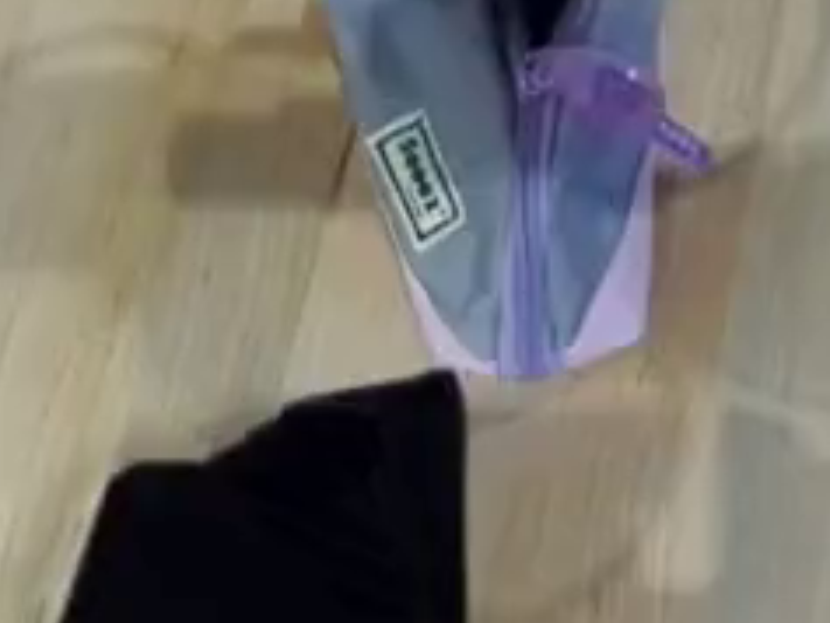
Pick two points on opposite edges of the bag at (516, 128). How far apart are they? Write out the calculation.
Actual span ~ 8.8 cm
Opposite edges: (372, 156), (661, 100)
Apparent span = sqrt((661 - 372)**2 + (156 - 100)**2) = 294 px
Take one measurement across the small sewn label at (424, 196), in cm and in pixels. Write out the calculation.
Actual span ~ 3.8 cm
Opposite edges: (394, 124), (441, 237)
Apparent span = sqrt((441 - 394)**2 + (237 - 124)**2) = 122 px
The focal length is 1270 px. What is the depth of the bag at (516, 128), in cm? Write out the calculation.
Distance = focal length * actual span / apparent span = 1270 * 8.8 / 294 = 38.0 cm
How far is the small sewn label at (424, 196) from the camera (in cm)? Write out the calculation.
Distance = focal length * actual span / apparent span = 1270 * 3.8 / 122 = 39.6 cm
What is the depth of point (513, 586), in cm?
40.7
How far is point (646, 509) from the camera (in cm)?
41.3
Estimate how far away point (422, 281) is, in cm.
37.9
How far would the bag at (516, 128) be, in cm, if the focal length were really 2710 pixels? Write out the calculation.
Distance = focal length * actual span / apparent span = 2710 * 8.8 / 294 = 81.1 cm
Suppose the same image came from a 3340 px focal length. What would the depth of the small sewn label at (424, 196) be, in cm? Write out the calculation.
Distance = focal length * actual span / apparent span = 3340 * 3.8 / 122 = 104.0 cm
